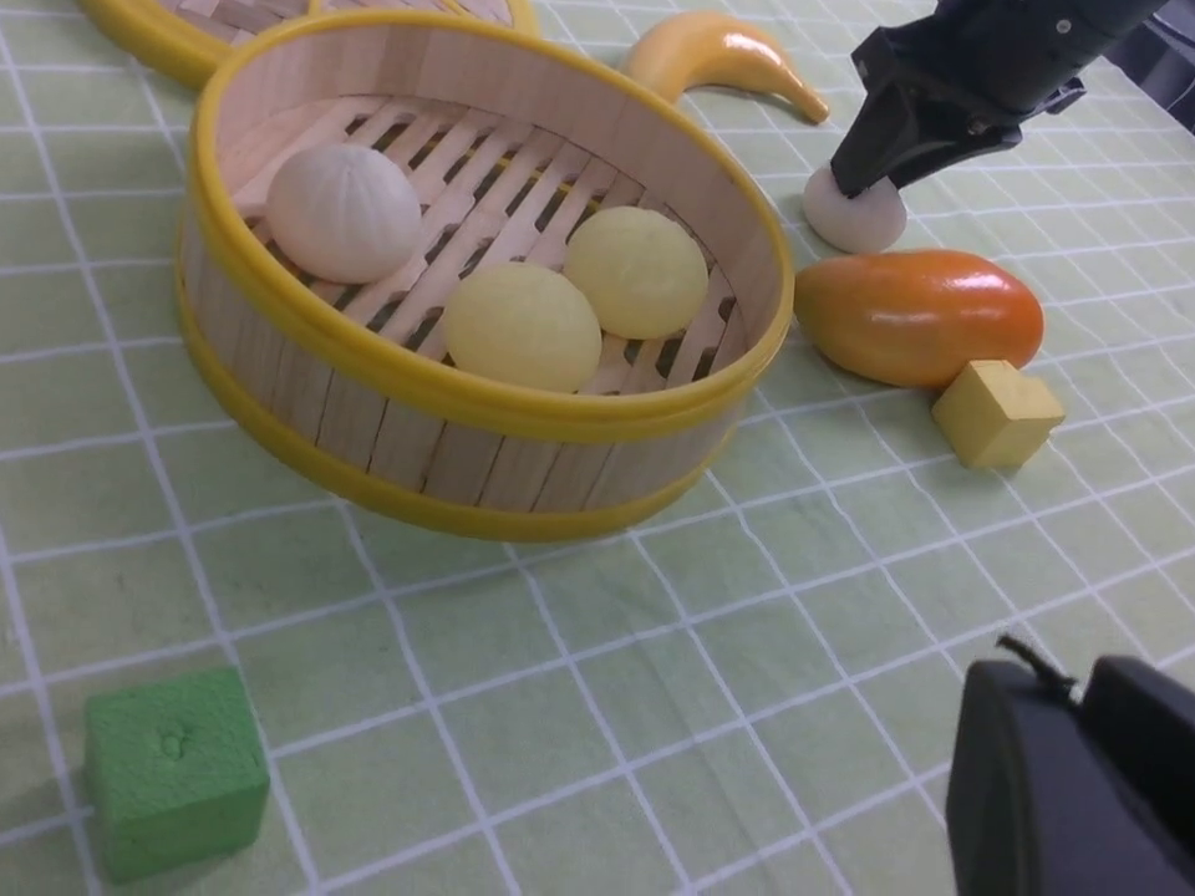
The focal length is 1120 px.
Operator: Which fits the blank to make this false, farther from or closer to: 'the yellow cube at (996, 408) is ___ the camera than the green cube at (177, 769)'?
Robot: closer to
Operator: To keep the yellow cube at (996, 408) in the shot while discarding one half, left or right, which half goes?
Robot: left
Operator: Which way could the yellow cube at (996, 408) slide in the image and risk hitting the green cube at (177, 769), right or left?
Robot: left
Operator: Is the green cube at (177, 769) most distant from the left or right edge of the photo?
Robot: right
